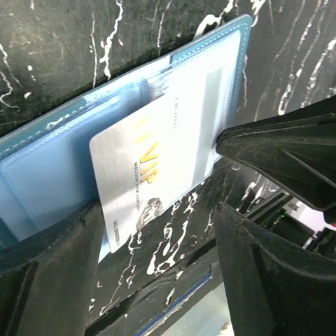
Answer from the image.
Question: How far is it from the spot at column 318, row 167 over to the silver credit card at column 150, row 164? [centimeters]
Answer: About 10.1 centimeters apart.

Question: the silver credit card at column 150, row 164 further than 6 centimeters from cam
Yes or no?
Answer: yes

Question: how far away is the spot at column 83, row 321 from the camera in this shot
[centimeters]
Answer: 11.7 centimeters or so.

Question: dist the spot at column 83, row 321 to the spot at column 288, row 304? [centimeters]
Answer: Roughly 8.4 centimeters.

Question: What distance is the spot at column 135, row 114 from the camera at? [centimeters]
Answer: It's about 12.5 centimeters away.

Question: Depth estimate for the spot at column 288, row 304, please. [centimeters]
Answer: The camera is 6.5 centimeters from the spot at column 288, row 304.

